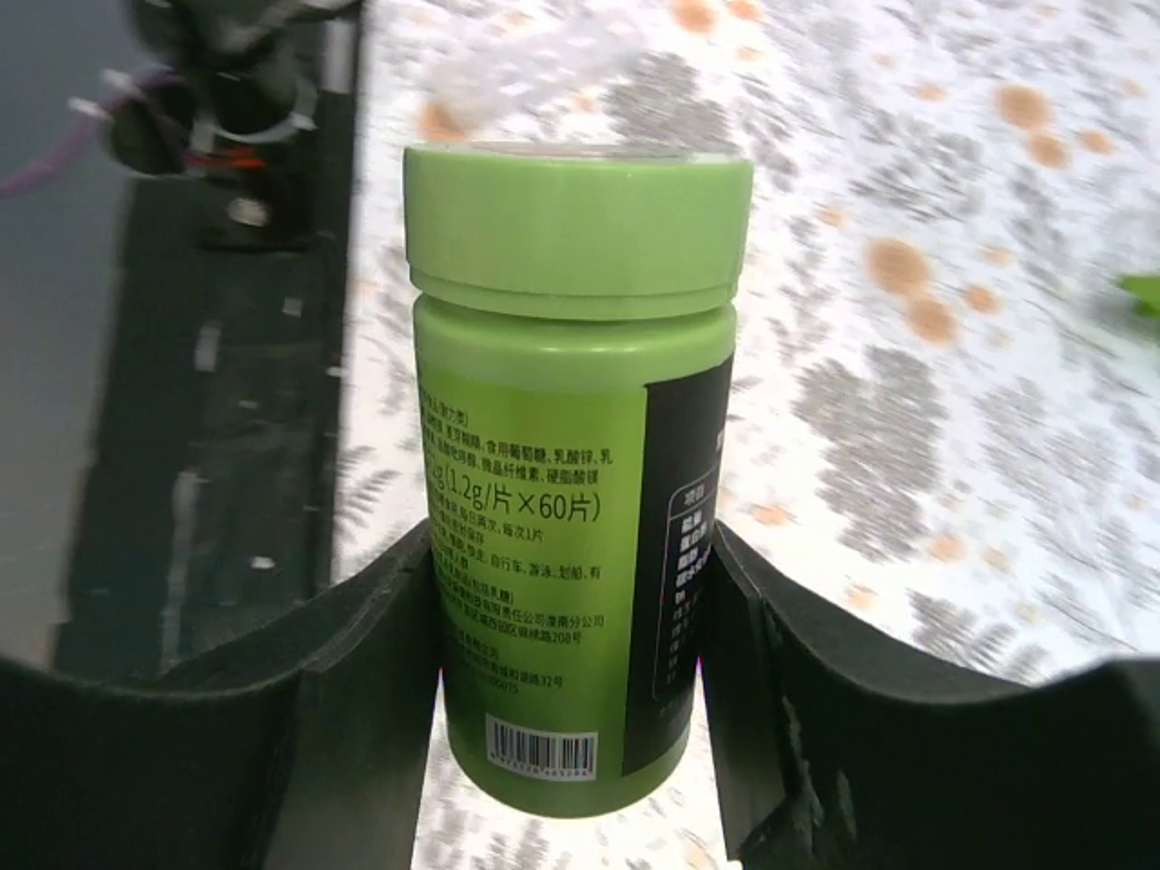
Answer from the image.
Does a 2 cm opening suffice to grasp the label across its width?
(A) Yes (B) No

B

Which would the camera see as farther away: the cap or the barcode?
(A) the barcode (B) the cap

A

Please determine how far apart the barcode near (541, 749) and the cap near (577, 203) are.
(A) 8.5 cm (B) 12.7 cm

A

